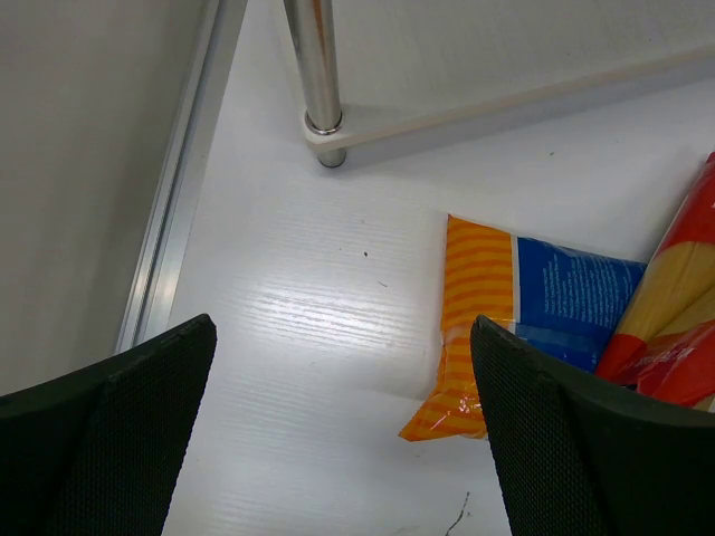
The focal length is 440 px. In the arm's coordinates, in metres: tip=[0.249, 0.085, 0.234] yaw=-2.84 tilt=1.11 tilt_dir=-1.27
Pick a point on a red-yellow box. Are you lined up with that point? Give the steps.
Red-yellow box: pixel (676, 303)
Where the gripper would land if lowered vertically: (352, 351)
Error right in the image ≈ 0.227 m
Error up in the image ≈ 0.030 m
Image right, in the arm's axes = (cos(yaw), sin(yaw)) = (cos(-2.84), sin(-2.84)) = (-0.955, -0.297)
Image up, in the arm's axes = (-sin(yaw), cos(yaw)) = (0.297, -0.955)
Move = error right * image right + error up * image up = 0.227 * (-0.955, -0.297) + 0.030 * (0.297, -0.955) = (-0.208, -0.096) m
Goal = tip + move = (0.249, 0.085) + (-0.208, -0.096) = (0.041, -0.011) m
Length of the move = sqrt((-0.208)^2 + (-0.096)^2) = 0.229 m
Lined up (within 0.02 m)? 0.229 >= 0.02, so no
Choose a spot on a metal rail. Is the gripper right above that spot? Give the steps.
Metal rail: pixel (180, 190)
Where the gripper would land if lowered vertically: (352, 351)
Error right in the image ≈ -0.159 m
Error up in the image ≈ 0.144 m
Image right, in the arm's axes = (cos(yaw), sin(yaw)) = (cos(-2.84), sin(-2.84)) = (-0.955, -0.297)
Image up, in the arm's axes = (-sin(yaw), cos(yaw)) = (0.297, -0.955)
Move = error right * image right + error up * image up = -0.159 * (-0.955, -0.297) + 0.144 * (0.297, -0.955) = (0.195, -0.090) m
Goal = tip + move = (0.249, 0.085) + (0.195, -0.090) = (0.444, -0.005) m
Length of the move = sqrt(0.195^2 + (-0.090)^2) = 0.215 m
Lined up (within 0.02 m)? 0.215 >= 0.02, so no
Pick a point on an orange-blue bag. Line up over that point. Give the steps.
Orange-blue bag: pixel (525, 307)
Where the gripper would land if lowered vertically: (352, 351)
Error right in the image ≈ 0.123 m
Error up in the image ≈ 0.028 m
Image right, in the arm's axes = (cos(yaw), sin(yaw)) = (cos(-2.84), sin(-2.84)) = (-0.955, -0.297)
Image up, in the arm's axes = (-sin(yaw), cos(yaw)) = (0.297, -0.955)
Move = error right * image right + error up * image up = 0.123 * (-0.955, -0.297) + 0.028 * (0.297, -0.955) = (-0.109, -0.063) m
Goal = tip + move = (0.249, 0.085) + (-0.109, -0.063) = (0.140, 0.022) m
Length of the move = sqrt((-0.109)^2 + (-0.063)^2) = 0.126 m
Lined up before moving (within 0.02 m)? 0.126 >= 0.02, so no
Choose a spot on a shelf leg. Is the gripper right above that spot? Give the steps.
Shelf leg: pixel (315, 67)
Where the gripper would land if lowered vertically: (352, 351)
Error right in the image ≈ -0.020 m
Error up in the image ≈ 0.158 m
Image right, in the arm's axes = (cos(yaw), sin(yaw)) = (cos(-2.84), sin(-2.84)) = (-0.955, -0.297)
Image up, in the arm's axes = (-sin(yaw), cos(yaw)) = (0.297, -0.955)
Move = error right * image right + error up * image up = -0.020 * (-0.955, -0.297) + 0.158 * (0.297, -0.955) = (0.066, -0.145) m
Goal = tip + move = (0.249, 0.085) + (0.066, -0.145) = (0.315, -0.060) m
Length of the move = sqrt(0.066^2 + (-0.145)^2) = 0.159 m
Lined up (within 0.02 m)? 0.159 >= 0.02, so no
